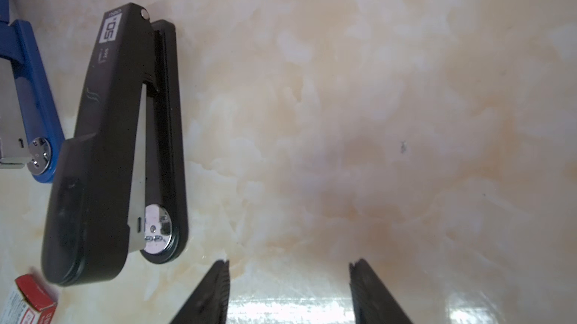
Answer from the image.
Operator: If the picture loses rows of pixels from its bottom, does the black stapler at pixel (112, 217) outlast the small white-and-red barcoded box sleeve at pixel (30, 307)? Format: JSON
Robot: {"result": "yes"}
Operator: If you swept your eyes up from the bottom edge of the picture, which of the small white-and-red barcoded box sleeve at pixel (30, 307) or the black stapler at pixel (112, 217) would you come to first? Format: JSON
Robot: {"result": "the small white-and-red barcoded box sleeve"}
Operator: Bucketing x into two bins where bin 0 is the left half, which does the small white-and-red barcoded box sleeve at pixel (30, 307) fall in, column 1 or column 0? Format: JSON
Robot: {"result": "column 0"}
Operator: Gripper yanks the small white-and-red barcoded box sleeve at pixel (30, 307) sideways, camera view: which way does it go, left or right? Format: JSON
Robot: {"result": "right"}
